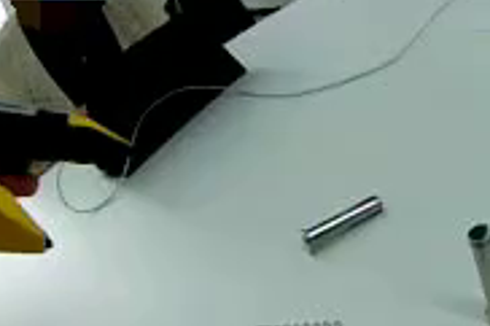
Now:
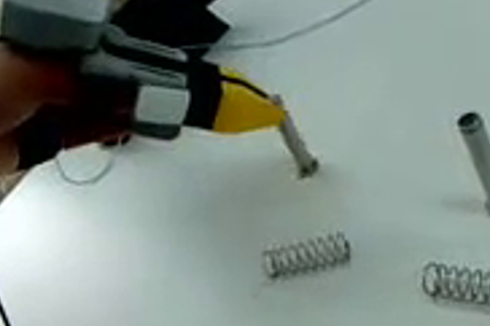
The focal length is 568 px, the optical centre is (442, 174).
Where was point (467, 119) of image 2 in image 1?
[477, 232]
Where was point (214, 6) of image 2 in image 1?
[232, 45]
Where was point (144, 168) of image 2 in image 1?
[147, 208]
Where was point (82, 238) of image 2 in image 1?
[78, 273]
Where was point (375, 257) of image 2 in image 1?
out of view
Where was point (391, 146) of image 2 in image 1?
[398, 232]
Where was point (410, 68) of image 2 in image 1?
[424, 149]
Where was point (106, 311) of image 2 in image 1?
out of view
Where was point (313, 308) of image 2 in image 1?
out of view
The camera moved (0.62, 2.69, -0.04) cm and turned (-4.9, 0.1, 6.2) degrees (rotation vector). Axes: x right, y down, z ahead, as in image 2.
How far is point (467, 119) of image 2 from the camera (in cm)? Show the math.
Same point in image 1: (477, 232)
Lens distortion: small
Without the rotation = (477, 232) rotated by (4.9, -0.1, -6.2) degrees = (479, 179)
Disparity in y = 179 - 119 = 60 px
Pixels from centre = 179 - 174 = 5 px
Depth = (focal length × move down - pixels from centre × move ahead) / disparity = (568 × 2.69 - 5 × (-0.04)) / 60 = (1527.92 - (-0.2)) / 60 = 1528.12 / 60 = 25.5 cm
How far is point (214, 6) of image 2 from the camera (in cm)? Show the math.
Same point in image 1: (232, 45)
Lens distortion: too large to triangulate
Depth by eye ≈ 82.6 cm
